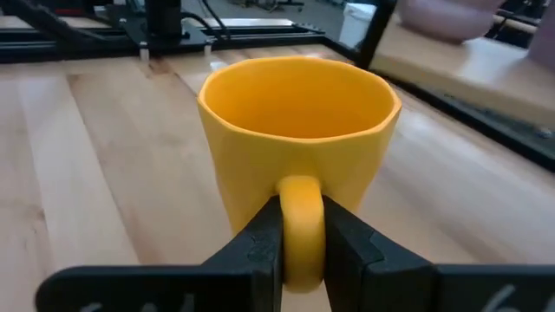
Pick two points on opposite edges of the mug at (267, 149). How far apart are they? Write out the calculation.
True size ≈ 7.7 cm
Opposite edges: (201, 116), (361, 197)
Size in the image = sqrt((361 - 201)^2 + (197 - 116)^2) = 179 px
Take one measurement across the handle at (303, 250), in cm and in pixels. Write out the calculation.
True size ≈ 3.7 cm
Opposite edges: (299, 176), (306, 291)
Size in the image = sqrt((306 - 299)^2 + (291 - 176)^2) = 115 px
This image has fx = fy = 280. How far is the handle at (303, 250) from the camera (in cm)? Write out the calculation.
Distance from the camera = focal length * true size / size in the image = 280 * 3.7 / 115 = 9.0 cm
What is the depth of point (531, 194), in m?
0.360
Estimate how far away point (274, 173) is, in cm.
10.3
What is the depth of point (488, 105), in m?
0.180
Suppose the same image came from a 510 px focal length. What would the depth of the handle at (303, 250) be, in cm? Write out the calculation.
Distance from the camera = focal length * true size / size in the image = 510 * 3.7 / 115 = 16.4 cm
